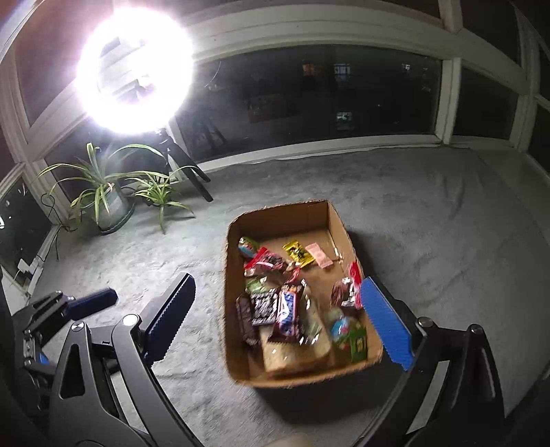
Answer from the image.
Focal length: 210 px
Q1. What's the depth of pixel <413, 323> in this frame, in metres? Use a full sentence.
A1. Pixel <413, 323> sits 0.07 metres from the camera.

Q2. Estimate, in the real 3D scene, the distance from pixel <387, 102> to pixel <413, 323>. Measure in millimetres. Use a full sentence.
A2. The actual distance between pixel <387, 102> and pixel <413, 323> is close to 646 millimetres.

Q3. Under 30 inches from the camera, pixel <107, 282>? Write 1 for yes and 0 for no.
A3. 1

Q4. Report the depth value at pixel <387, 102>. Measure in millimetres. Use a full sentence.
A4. The depth of pixel <387, 102> is 503 millimetres.

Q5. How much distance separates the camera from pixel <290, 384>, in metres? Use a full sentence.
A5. Pixel <290, 384> has a depth from the camera of 0.16 metres.

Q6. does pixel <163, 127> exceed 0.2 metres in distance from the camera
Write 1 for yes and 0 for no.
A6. 1

